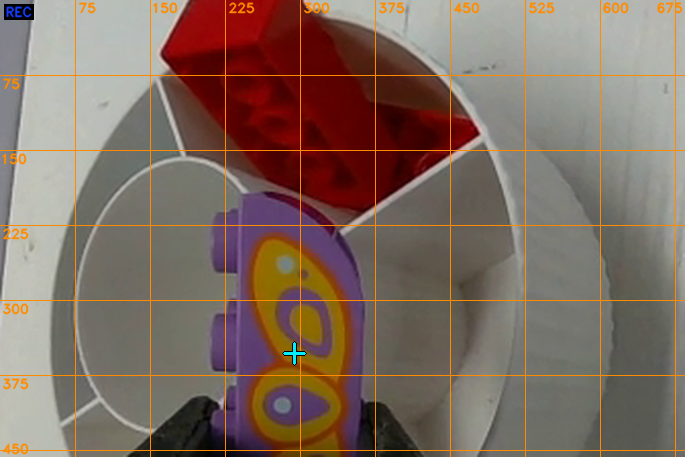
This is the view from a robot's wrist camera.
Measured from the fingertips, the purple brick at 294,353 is 1.3 in away.
